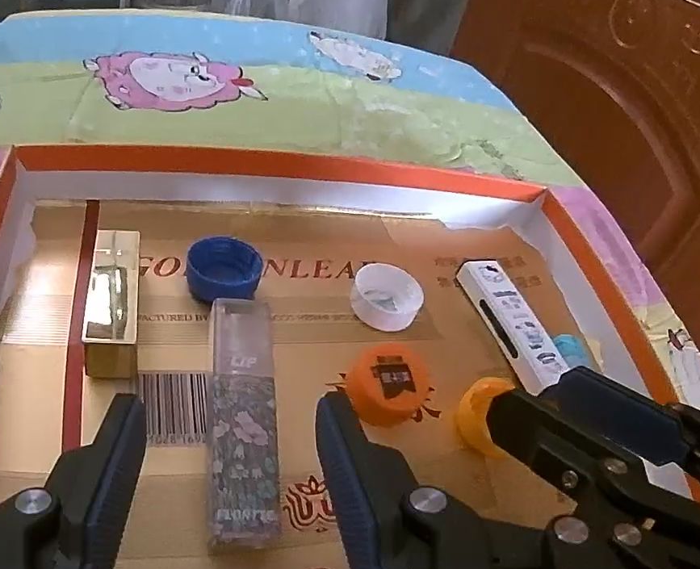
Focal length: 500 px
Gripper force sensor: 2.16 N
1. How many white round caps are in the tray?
There is one white round cap.
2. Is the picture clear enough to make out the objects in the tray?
Yes, the objects are clear enough to make out, though the image is a little soft.
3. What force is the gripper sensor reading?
2.16 N
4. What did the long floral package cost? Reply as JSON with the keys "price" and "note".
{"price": null, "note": "The price can't be told from the photo."}
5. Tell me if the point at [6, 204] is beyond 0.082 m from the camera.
yes
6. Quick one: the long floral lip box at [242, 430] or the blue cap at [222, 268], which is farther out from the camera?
the blue cap
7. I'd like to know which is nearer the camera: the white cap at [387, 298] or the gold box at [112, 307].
the gold box
